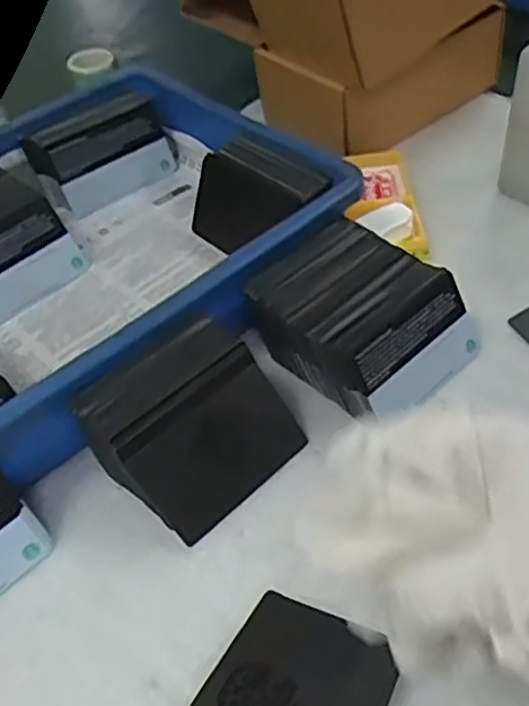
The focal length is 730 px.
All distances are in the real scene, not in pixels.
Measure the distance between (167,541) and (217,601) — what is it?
42mm

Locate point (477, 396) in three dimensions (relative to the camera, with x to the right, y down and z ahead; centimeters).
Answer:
(12.1, 2.5, 39.9)

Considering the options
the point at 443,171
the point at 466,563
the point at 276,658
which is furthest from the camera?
the point at 443,171

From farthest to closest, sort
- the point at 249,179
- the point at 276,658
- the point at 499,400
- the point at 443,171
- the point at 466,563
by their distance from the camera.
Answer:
the point at 443,171, the point at 249,179, the point at 499,400, the point at 276,658, the point at 466,563

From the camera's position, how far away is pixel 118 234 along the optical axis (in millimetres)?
529

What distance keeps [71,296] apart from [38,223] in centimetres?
4.8

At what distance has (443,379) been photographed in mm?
411

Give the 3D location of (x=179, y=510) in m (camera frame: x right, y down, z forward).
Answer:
(-0.040, 0.077, 0.357)

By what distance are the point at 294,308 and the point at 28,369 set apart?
170mm

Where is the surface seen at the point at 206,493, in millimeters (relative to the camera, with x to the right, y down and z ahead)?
(-27, 70, 361)

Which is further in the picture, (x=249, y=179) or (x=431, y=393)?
(x=249, y=179)

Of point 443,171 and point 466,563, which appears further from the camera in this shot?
point 443,171

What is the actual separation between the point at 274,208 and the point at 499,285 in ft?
0.491

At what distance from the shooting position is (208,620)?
33.1 cm

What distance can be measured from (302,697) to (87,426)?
166mm

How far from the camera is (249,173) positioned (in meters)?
0.469

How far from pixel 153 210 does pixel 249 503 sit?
25.4 cm

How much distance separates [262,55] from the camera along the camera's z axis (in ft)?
1.816

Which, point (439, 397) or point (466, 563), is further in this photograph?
point (439, 397)

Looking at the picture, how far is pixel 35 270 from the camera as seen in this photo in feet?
1.614

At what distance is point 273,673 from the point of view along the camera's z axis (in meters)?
0.289

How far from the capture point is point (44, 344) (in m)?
0.466

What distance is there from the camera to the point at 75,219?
546 mm
